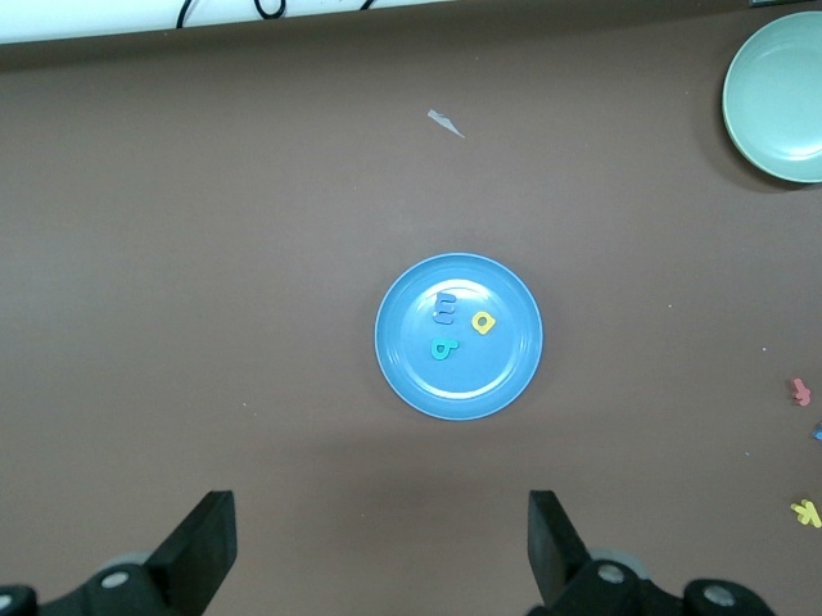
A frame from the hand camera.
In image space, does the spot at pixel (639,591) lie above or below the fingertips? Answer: Below
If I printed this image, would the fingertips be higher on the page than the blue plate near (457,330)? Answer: No
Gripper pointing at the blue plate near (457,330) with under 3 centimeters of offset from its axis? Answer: No
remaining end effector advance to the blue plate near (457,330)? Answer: 44.2 centimeters
